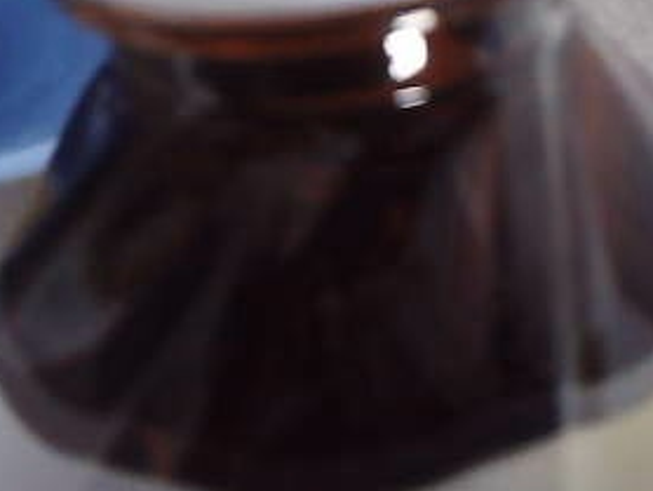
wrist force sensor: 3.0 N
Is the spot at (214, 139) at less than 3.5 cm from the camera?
no
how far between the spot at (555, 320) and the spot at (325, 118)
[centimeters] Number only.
4.0
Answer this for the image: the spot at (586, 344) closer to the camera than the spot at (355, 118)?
no
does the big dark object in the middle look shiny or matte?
shiny
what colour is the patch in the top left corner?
blue
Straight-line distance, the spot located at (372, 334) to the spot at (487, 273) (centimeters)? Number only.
2.1
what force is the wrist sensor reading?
the wrist sensor reads 3.0 N.
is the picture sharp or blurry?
it's pretty blurry, with soft edges all over.
